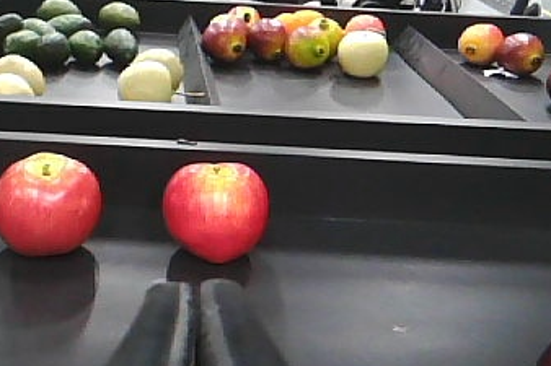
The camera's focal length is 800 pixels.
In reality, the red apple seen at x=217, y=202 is 95 millimetres wide.
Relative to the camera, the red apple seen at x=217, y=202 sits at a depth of 710 millimetres.
